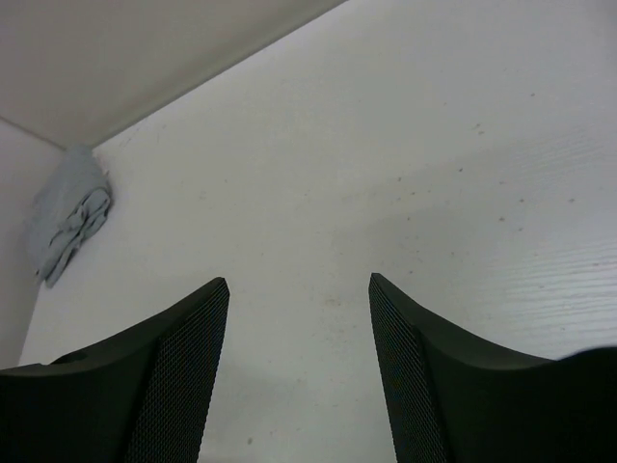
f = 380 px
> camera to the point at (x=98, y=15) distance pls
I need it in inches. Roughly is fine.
21
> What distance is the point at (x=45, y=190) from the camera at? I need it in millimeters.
704
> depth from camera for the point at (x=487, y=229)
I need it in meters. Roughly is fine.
0.29
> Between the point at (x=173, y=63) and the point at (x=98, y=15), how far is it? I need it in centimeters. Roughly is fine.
11
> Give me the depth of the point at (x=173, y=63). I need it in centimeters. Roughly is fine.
60
